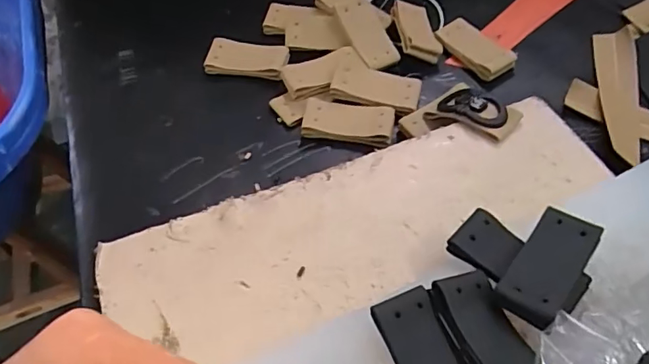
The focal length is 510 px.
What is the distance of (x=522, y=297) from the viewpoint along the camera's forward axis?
0.217 m

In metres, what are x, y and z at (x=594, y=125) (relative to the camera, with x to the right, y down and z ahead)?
(0.190, -0.040, 0.358)

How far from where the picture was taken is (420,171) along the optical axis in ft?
1.032

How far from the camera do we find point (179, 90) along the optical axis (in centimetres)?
40.3

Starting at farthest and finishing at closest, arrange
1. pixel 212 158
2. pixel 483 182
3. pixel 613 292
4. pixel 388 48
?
pixel 388 48, pixel 212 158, pixel 483 182, pixel 613 292

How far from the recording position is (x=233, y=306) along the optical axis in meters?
0.265

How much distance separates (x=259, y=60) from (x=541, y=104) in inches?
8.27

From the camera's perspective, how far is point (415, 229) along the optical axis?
0.286 m

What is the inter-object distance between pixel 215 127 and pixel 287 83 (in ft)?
0.206

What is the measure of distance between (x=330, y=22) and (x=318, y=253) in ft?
0.702

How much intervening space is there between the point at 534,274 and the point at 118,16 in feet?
2.012

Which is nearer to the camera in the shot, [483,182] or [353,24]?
[483,182]

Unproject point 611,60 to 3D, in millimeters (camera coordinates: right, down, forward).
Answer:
(220, -93, 388)

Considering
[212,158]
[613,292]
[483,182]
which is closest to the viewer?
[613,292]

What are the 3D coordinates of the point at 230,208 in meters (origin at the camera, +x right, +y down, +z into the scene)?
(-0.055, 0.016, 0.297)

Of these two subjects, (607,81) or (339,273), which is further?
(607,81)

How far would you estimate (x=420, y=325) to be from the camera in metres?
0.222

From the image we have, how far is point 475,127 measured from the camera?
1.073 ft

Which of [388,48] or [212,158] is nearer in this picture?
[212,158]

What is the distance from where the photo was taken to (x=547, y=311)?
0.699ft

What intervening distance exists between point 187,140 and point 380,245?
17.0cm

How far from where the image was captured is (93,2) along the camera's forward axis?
25.17 inches

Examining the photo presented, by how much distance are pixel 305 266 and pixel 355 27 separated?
0.704 ft
